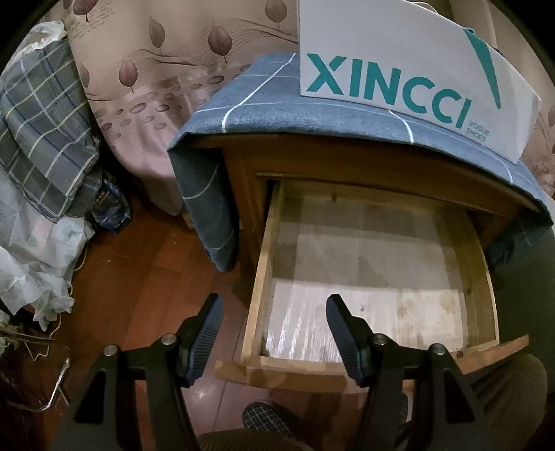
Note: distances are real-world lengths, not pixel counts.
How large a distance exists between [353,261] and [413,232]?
144 millimetres

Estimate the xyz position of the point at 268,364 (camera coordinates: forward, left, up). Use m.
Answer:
(0.180, 0.006, -0.120)

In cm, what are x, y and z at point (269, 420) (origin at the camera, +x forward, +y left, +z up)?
(32.8, 1.0, -38.1)

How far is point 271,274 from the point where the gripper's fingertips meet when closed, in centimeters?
15.9

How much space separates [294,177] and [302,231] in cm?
13.5

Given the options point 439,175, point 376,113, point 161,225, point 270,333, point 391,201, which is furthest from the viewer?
point 161,225

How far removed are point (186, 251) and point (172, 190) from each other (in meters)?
0.202

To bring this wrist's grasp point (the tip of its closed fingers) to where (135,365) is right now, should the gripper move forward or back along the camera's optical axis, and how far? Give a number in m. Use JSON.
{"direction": "back", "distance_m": 0.071}

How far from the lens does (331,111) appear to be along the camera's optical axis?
12.1 centimetres

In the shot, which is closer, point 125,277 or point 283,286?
point 283,286

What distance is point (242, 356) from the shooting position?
18.8 centimetres

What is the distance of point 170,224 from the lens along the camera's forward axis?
2.325 feet

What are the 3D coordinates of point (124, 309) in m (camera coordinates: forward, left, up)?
(0.533, 0.479, -0.225)

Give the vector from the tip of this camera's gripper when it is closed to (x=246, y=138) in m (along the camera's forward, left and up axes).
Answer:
(0.026, 0.022, 0.115)

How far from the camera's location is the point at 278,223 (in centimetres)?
31.7

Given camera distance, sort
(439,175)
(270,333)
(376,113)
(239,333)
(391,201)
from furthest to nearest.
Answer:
(239,333) → (391,201) → (270,333) → (439,175) → (376,113)

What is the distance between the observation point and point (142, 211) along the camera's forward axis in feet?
2.509

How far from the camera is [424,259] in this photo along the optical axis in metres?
0.303

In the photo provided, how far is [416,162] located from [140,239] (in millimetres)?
826

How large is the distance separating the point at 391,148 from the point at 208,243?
0.874 ft

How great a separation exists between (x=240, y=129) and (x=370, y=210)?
12.19 inches

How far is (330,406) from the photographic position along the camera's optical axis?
0.381 meters

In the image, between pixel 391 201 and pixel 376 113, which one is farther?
pixel 391 201

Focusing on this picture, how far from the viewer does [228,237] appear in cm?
32.1

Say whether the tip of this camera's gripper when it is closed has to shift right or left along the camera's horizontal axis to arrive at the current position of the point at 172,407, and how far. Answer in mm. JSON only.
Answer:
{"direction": "left", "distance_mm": 29}

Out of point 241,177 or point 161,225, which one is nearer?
point 241,177

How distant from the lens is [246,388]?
0.421 meters
